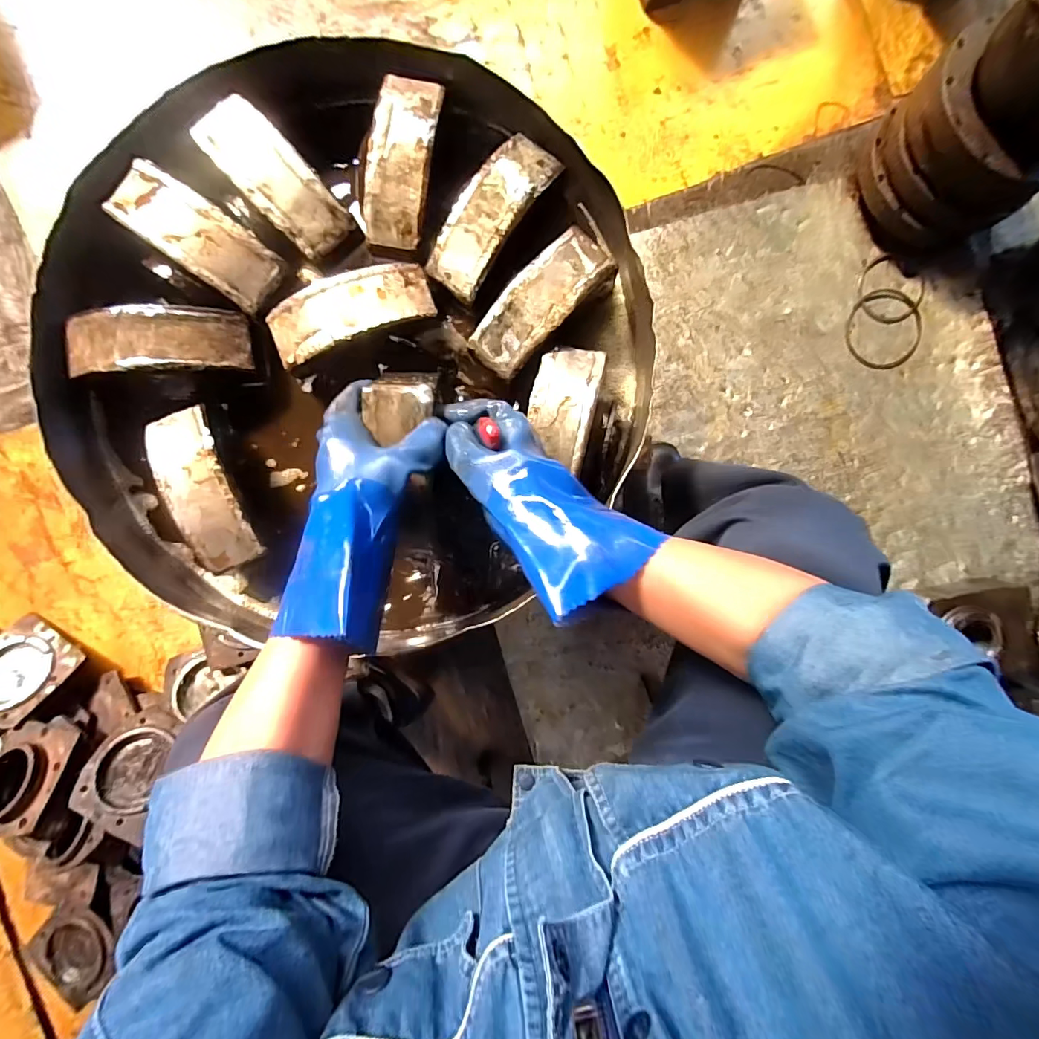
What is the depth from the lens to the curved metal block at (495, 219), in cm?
44.7
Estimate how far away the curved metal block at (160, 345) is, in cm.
44.1
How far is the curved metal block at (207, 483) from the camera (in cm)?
43.8
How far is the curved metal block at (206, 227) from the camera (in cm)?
44.2
